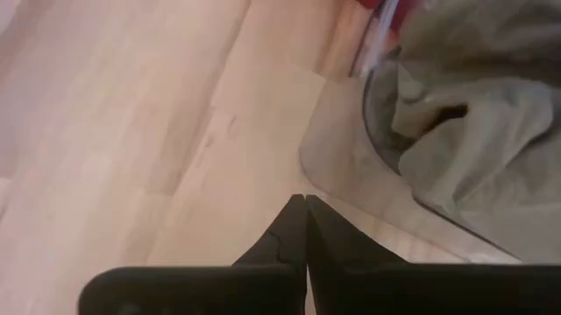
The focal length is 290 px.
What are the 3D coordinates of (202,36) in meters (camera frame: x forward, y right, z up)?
(0.223, -0.060, 0.097)

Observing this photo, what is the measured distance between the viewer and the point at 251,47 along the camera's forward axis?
0.23 meters

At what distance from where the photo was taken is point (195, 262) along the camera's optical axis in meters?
0.19

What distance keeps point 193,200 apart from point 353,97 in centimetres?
16.2

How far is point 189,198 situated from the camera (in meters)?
0.20

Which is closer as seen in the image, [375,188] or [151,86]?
[151,86]

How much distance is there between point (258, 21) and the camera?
0.24m

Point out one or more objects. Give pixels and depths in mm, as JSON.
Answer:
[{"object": "container", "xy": [351, 189], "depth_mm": 236}]

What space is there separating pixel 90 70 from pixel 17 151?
6.8cm

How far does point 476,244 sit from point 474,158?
176mm

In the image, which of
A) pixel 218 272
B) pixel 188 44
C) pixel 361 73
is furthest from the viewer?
pixel 361 73

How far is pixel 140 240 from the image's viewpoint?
7.24 inches

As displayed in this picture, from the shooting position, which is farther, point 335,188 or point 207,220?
point 335,188

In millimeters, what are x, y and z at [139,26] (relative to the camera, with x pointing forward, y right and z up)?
(210, -104, 99)

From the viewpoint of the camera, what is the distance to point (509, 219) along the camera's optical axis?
13.8cm

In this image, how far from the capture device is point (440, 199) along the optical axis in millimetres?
140

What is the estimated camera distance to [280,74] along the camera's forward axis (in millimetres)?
236

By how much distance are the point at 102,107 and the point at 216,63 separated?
8.7 centimetres
